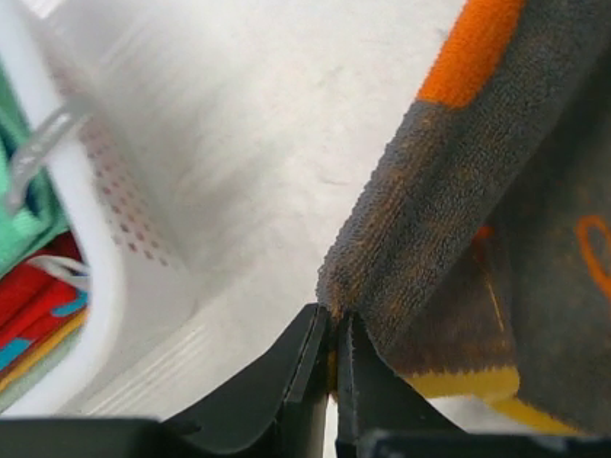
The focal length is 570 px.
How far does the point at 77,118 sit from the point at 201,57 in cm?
13.4

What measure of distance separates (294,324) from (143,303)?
4.79 inches

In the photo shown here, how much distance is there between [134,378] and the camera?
321mm

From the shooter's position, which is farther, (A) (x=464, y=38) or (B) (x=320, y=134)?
(B) (x=320, y=134)

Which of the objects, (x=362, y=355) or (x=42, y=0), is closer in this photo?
(x=362, y=355)

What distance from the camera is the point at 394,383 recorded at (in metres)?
0.092

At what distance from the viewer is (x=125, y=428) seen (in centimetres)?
3.4

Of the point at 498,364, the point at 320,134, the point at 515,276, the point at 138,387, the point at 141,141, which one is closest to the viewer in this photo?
the point at 498,364

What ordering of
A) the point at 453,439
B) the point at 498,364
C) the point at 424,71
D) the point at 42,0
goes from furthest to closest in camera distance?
the point at 42,0 > the point at 424,71 > the point at 498,364 > the point at 453,439

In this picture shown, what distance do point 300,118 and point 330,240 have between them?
67 millimetres

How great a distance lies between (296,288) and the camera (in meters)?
0.284

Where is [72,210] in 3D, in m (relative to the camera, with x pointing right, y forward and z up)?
(-0.083, 0.212, 0.007)

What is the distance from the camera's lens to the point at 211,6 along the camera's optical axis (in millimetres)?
336

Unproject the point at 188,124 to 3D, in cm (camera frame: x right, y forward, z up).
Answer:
(-6.5, 33.0, 5.8)

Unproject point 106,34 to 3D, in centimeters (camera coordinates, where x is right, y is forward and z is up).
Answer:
(-12.3, 37.1, 12.1)

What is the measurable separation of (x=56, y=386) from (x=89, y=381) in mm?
12

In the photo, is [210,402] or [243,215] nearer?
[210,402]

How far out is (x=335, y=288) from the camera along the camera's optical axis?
137 millimetres

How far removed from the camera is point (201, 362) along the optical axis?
0.303 metres

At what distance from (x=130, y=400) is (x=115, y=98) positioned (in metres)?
0.179

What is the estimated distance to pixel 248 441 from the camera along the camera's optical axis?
0.065 metres

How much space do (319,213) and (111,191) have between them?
0.320ft

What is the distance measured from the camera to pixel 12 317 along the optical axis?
270 mm
